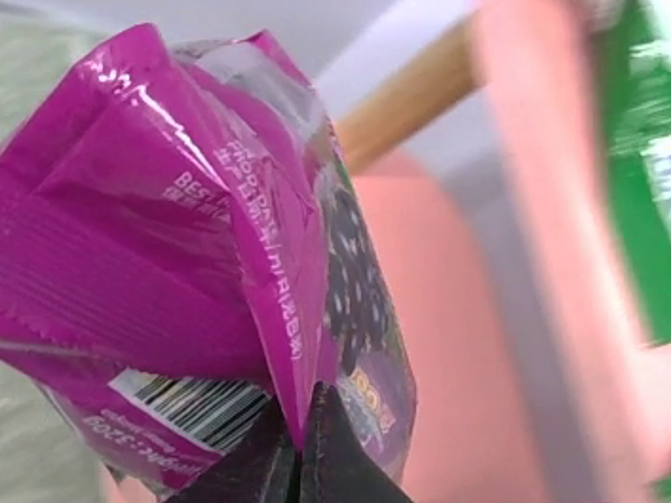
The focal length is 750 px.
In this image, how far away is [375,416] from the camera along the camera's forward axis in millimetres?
158

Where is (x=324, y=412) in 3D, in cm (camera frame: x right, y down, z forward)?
(-0.2, 2.7, 12.2)

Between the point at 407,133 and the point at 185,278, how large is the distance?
0.887 feet

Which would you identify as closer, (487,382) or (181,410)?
(181,410)

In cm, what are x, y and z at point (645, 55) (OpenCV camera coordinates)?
(9.2, -5.8, 22.6)

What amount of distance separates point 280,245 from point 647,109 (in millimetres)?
154

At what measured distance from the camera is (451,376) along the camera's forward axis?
0.401 m

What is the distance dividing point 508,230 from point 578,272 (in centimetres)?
31.8

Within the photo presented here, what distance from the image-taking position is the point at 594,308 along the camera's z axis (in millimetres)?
201

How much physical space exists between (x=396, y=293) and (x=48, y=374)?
0.289 m

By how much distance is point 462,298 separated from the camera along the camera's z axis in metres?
0.431

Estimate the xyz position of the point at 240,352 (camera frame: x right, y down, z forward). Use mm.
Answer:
(-16, 17, 122)

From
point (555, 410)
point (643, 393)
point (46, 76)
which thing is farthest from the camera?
point (46, 76)

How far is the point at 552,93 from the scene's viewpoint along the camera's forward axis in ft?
0.723

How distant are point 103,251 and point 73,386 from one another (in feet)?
0.086

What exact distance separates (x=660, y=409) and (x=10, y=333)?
0.536ft

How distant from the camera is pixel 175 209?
0.109 meters

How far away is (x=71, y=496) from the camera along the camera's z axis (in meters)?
0.444

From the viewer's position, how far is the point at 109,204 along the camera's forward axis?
0.110 metres

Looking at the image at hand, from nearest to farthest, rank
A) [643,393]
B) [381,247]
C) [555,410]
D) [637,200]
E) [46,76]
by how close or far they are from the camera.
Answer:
[643,393]
[637,200]
[381,247]
[555,410]
[46,76]

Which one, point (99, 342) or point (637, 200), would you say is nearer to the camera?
point (99, 342)

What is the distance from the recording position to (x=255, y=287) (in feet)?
0.363

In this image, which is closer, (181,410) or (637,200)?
(181,410)
